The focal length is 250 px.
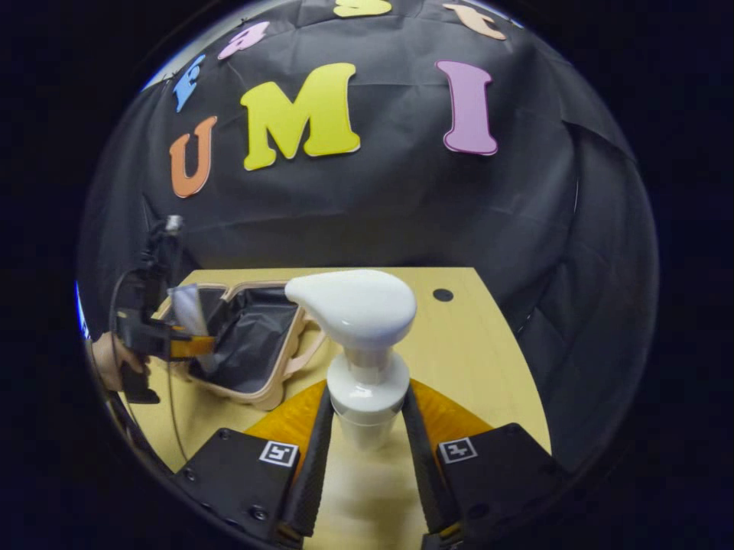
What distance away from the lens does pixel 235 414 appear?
0.33 m

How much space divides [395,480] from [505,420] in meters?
0.22

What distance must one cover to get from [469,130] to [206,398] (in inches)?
37.08

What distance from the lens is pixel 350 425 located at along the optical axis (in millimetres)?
122

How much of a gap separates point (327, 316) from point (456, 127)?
2.291 feet

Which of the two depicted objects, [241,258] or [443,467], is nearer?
[443,467]

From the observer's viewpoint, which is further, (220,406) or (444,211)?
(444,211)

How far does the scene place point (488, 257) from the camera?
2.486ft

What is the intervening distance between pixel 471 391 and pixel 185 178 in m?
1.02

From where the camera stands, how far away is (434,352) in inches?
18.42

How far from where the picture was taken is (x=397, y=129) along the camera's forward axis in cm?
55.3

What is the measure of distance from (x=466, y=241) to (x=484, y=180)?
0.730 ft

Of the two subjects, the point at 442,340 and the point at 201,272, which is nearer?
the point at 442,340

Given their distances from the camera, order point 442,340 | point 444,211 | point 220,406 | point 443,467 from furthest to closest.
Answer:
1. point 444,211
2. point 442,340
3. point 220,406
4. point 443,467

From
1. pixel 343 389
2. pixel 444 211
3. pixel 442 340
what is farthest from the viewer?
pixel 444 211

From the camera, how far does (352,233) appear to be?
729 mm

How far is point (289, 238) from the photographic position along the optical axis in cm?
74.9

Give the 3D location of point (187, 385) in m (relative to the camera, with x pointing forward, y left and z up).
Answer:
(0.378, 0.381, -0.252)

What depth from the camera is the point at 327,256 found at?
779 mm

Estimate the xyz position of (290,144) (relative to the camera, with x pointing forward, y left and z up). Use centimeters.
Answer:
(58.9, 20.5, 41.5)

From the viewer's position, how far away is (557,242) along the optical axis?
713 millimetres

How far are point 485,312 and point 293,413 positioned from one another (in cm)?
58.6

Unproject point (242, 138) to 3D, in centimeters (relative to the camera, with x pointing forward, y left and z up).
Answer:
(57.0, 35.6, 46.7)
